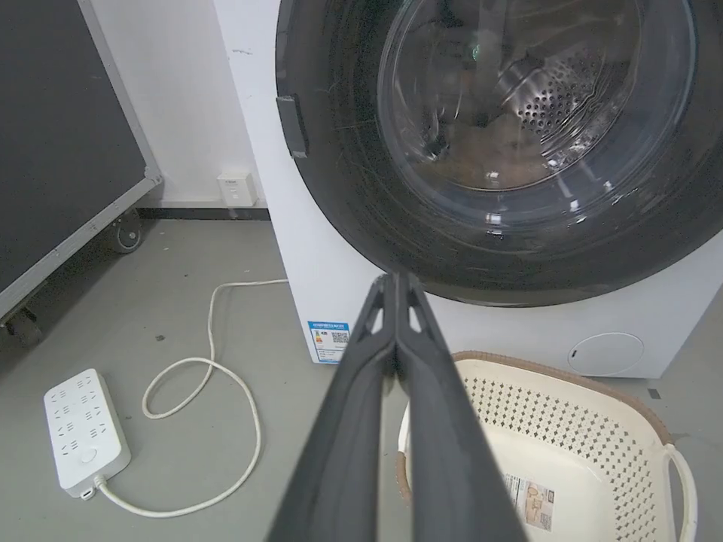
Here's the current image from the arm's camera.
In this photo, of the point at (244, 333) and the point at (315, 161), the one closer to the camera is the point at (315, 161).
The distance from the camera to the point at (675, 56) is 0.305 meters.
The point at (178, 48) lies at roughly 0.929 meters from the camera.
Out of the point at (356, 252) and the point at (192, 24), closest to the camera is the point at (356, 252).
